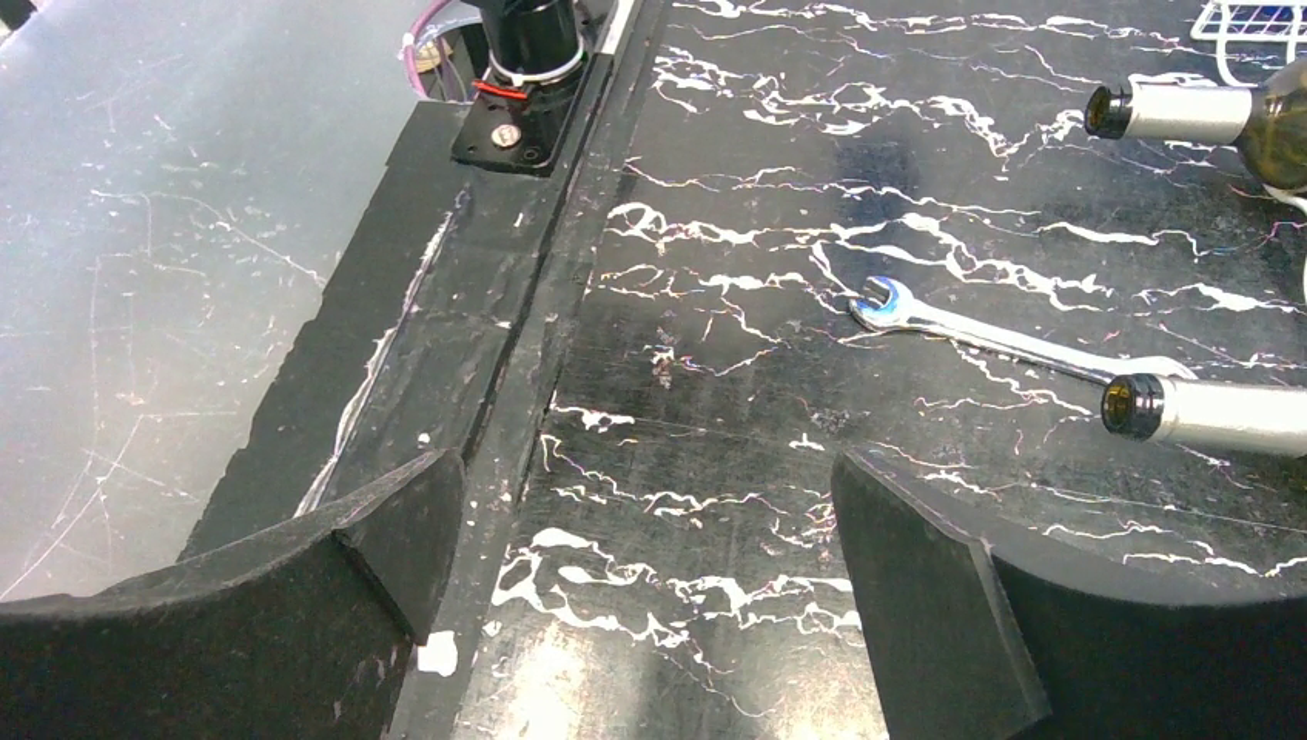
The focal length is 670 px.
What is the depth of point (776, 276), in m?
0.380
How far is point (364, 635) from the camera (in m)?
0.099
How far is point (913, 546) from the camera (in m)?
0.104
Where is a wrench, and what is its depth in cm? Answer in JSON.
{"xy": [891, 312], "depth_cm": 36.0}
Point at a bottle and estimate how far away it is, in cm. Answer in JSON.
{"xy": [1159, 409], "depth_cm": 26.9}
